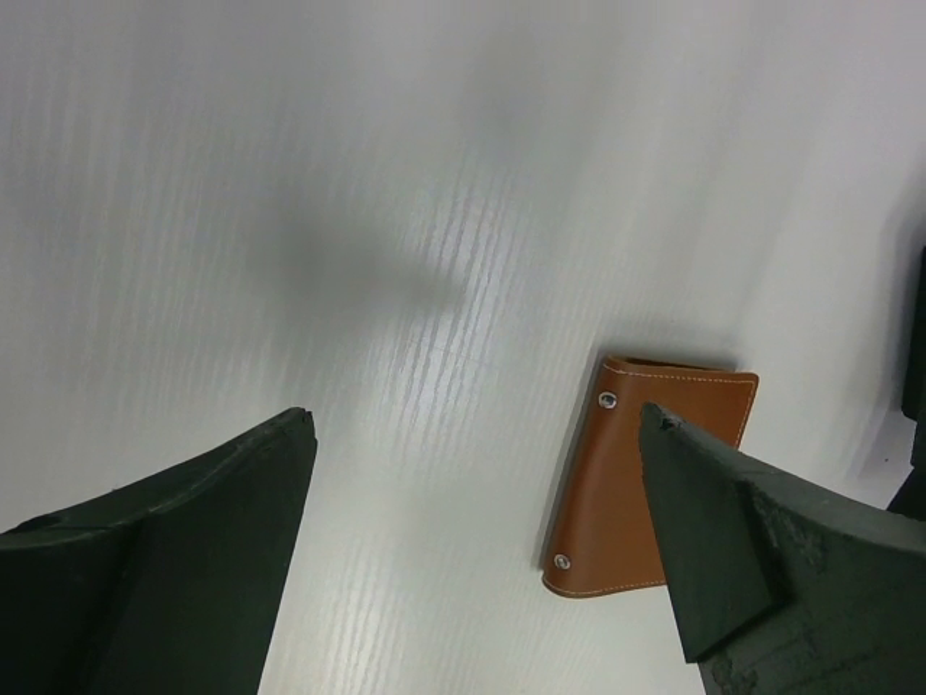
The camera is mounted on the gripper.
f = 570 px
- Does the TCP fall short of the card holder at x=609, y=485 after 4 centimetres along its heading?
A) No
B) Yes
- A
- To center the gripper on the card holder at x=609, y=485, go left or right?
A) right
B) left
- A
